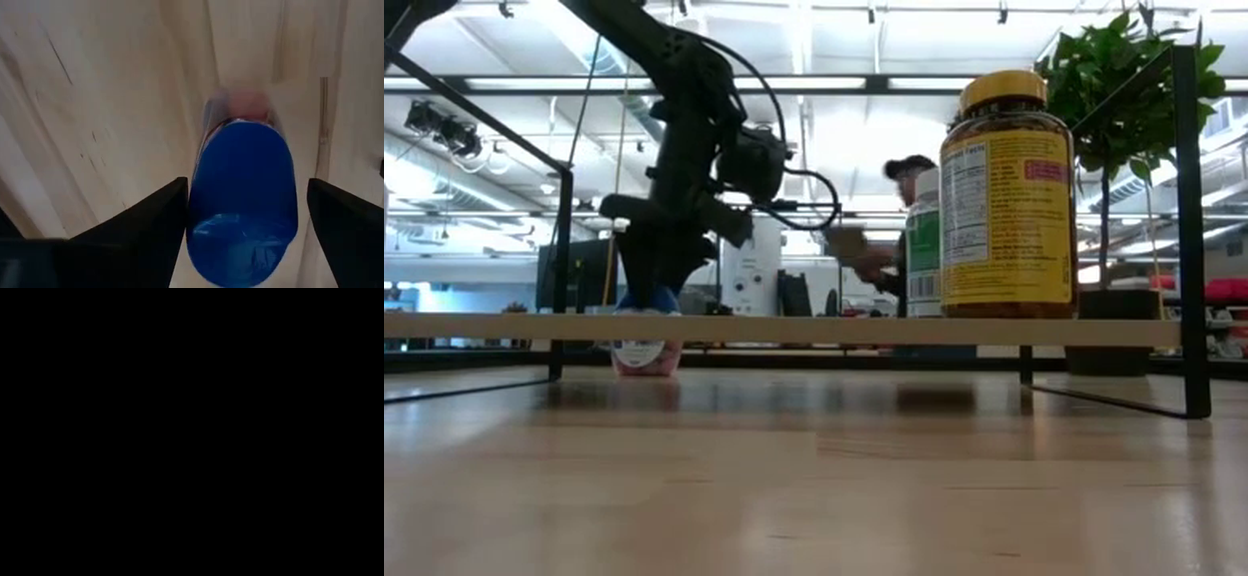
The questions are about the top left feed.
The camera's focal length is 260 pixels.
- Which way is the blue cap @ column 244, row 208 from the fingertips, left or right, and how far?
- Left by 0.5cm.
